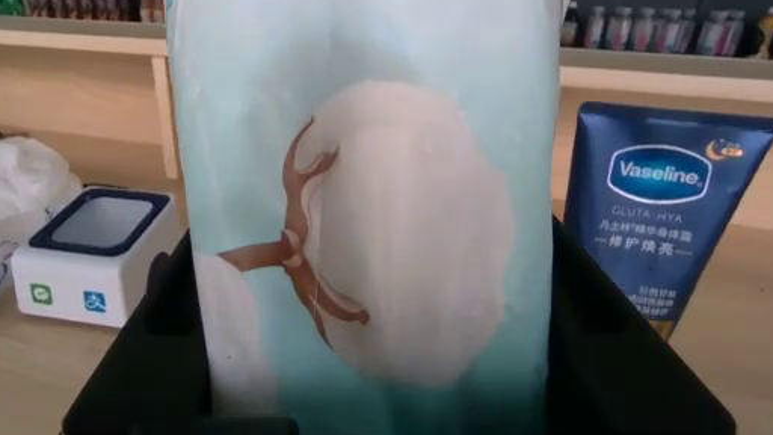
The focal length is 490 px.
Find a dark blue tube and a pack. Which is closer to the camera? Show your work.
Dark blue tube: pixel (662, 219), depth ≈ 26.9 cm
Pack: pixel (366, 204), depth ≈ 7.7 cm
Comparison: 7.7 < 26.9
Closer to the camera: pack
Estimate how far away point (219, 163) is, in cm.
7.9
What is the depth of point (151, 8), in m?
2.04
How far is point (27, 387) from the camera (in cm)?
33.3
